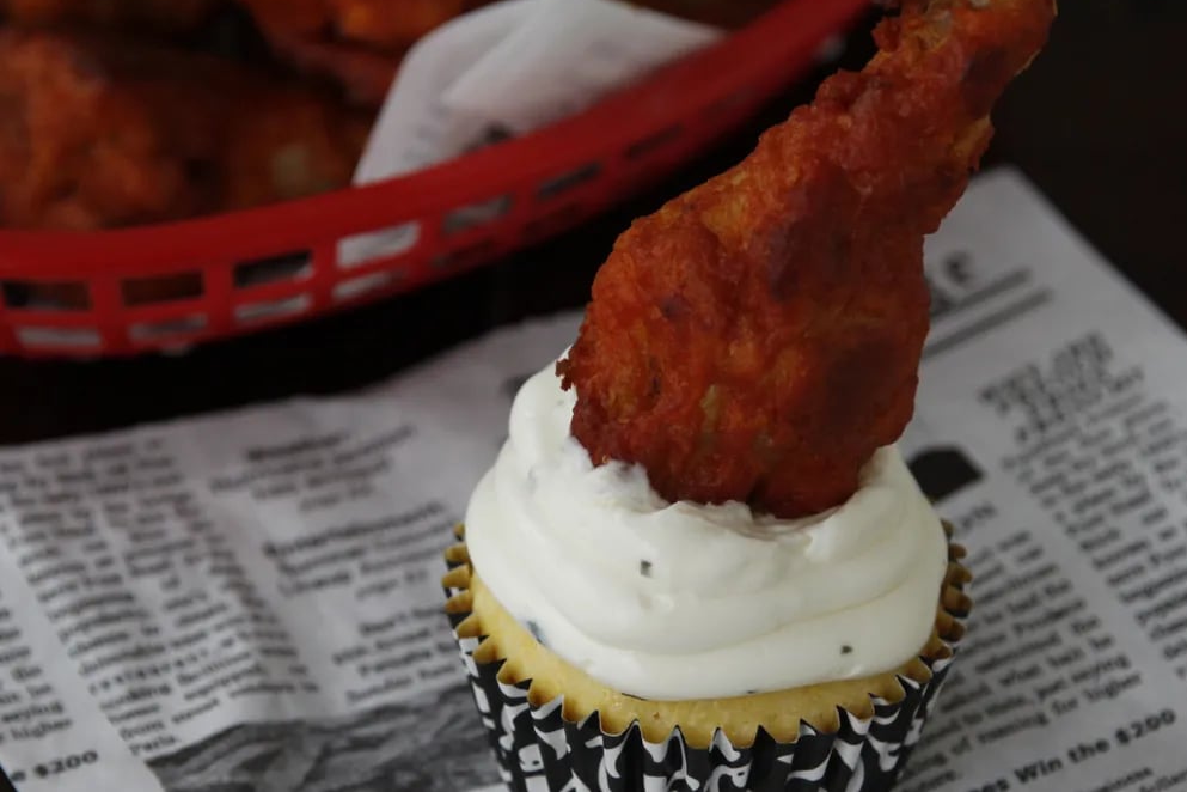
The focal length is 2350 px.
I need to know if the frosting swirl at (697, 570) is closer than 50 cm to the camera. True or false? True.
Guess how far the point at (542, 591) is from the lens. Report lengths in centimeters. Somewhere near 30.4 cm.
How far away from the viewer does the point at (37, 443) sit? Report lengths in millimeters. It's roughly 379 mm from the lens.
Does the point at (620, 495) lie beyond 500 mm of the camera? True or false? False.
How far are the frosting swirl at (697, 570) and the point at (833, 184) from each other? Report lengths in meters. 0.051 m or so.
